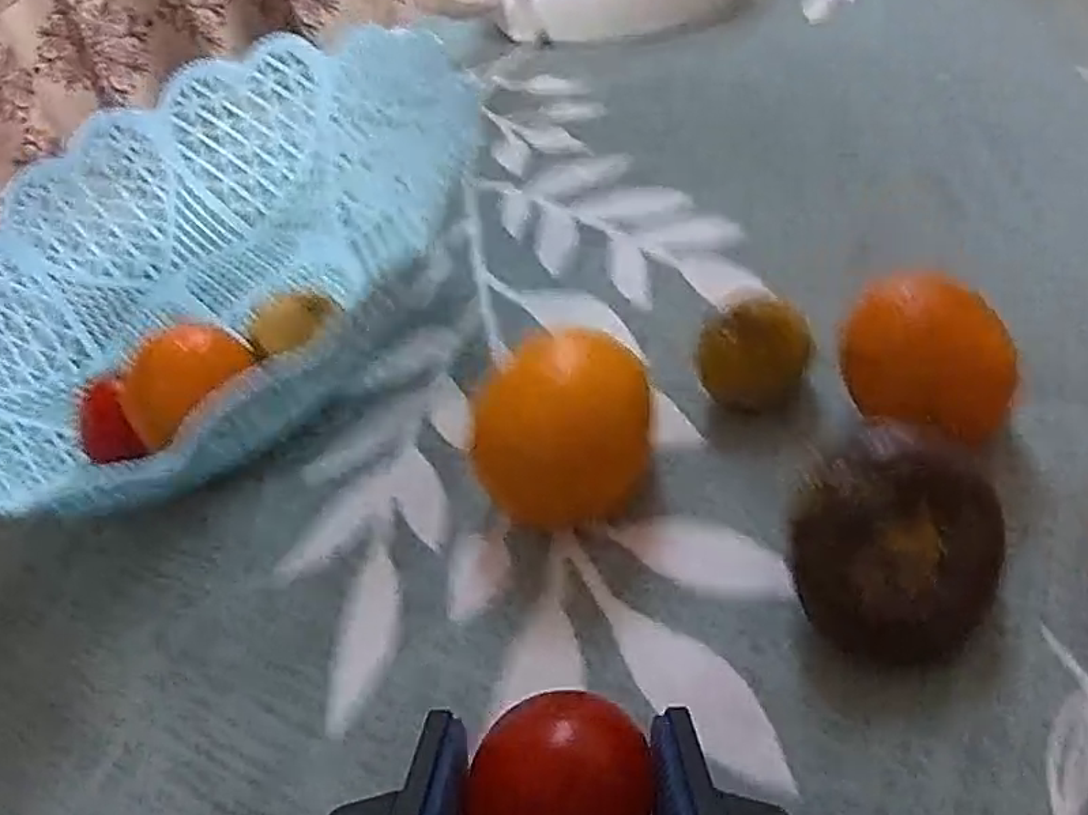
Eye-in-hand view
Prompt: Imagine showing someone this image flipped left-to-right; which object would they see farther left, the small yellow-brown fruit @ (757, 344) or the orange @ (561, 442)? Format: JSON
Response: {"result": "the small yellow-brown fruit"}

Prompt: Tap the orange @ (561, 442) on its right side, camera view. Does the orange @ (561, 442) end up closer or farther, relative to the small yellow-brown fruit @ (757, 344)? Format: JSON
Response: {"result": "farther"}

